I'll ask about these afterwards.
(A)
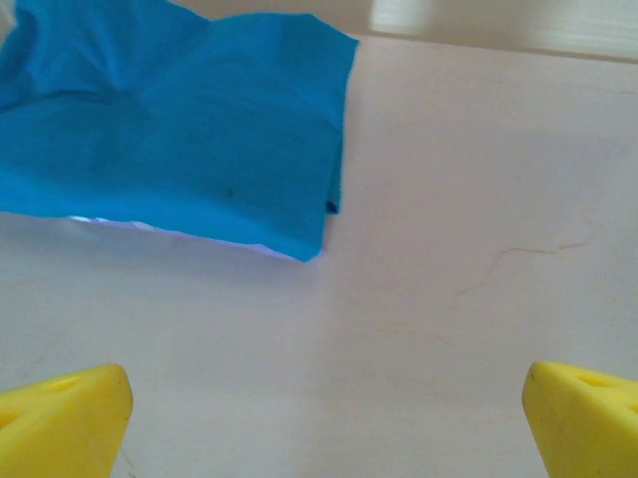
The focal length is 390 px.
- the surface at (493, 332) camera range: 0.233 metres.
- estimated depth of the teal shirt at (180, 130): 0.233 metres.
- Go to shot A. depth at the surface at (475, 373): 0.216 metres.
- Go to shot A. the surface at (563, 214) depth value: 0.298 metres.
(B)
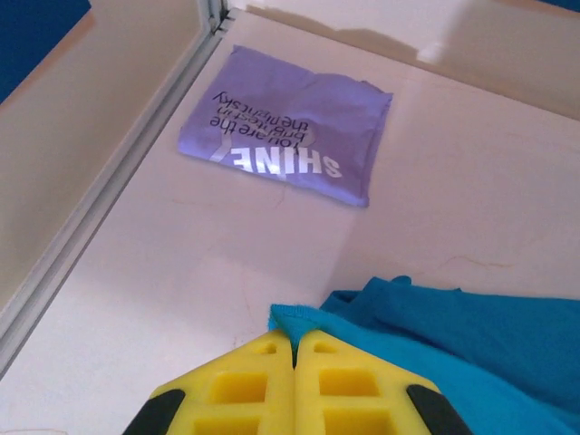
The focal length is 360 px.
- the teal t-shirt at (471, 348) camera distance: 0.353 metres.
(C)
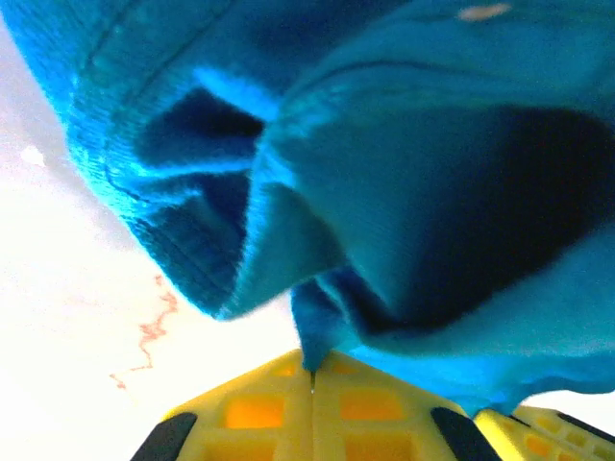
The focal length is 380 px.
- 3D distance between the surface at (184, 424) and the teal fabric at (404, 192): 0.052 metres.
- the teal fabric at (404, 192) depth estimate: 0.065 metres.
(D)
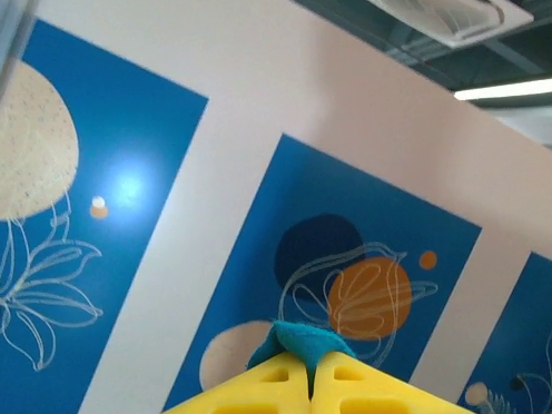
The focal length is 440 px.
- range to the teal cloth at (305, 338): 0.091 metres.
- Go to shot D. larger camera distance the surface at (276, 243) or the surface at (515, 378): The surface at (515, 378).
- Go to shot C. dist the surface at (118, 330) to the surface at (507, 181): 0.093 metres.
